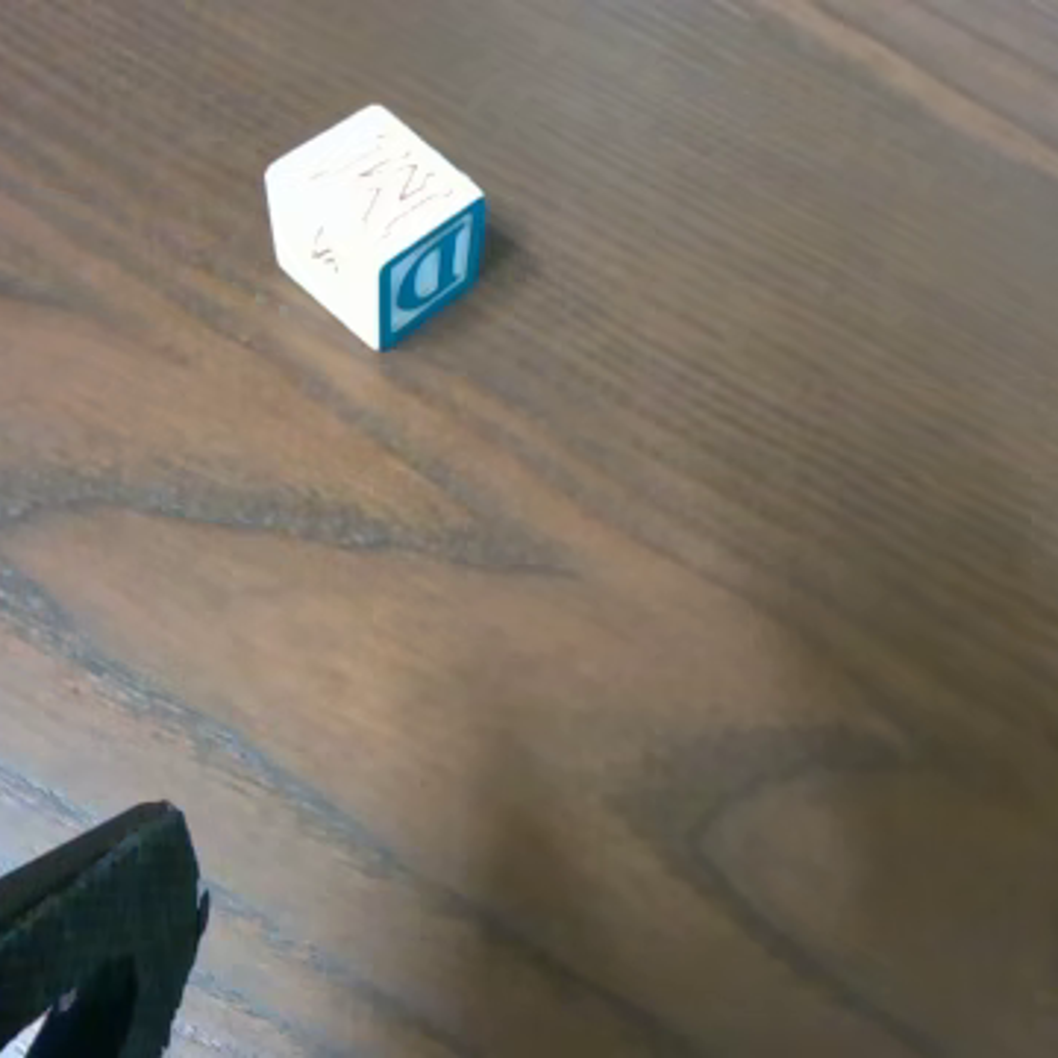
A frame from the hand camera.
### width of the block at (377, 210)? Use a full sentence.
Edge to edge, the block at (377, 210) spans 42 millimeters.

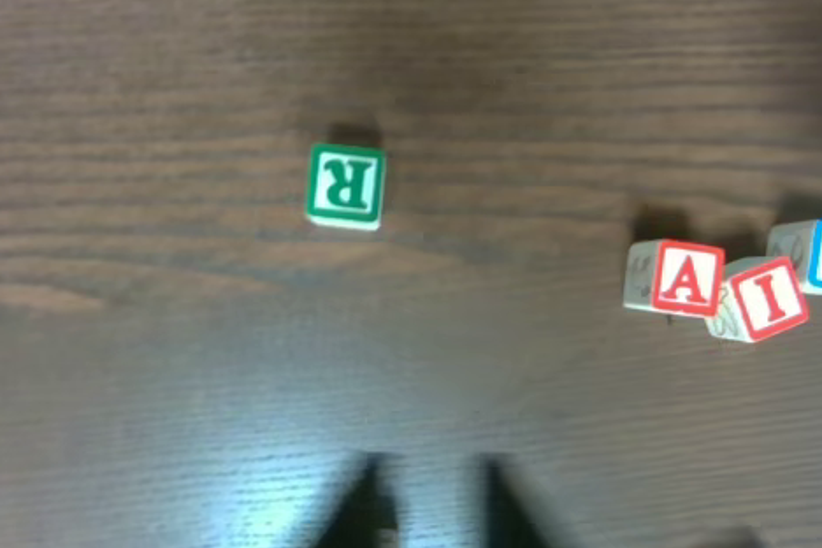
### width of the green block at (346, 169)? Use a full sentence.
Edge to edge, the green block at (346, 169) spans 29 millimeters.

